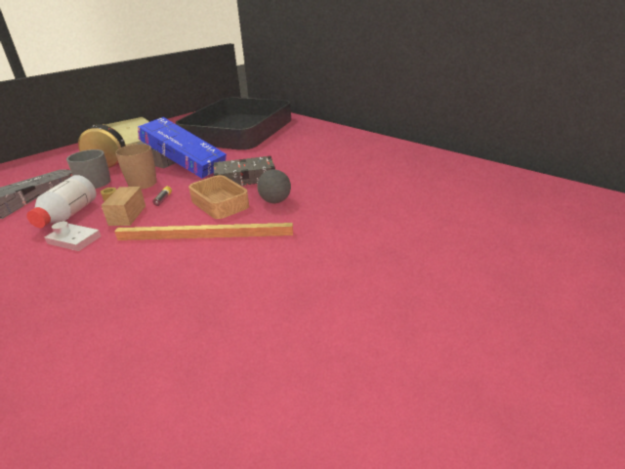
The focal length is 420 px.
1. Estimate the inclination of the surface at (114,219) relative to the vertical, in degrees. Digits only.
0
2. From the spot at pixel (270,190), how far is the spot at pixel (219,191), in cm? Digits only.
12.4
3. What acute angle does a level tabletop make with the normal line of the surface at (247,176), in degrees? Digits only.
1
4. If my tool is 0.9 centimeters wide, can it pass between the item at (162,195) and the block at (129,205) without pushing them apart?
Yes.
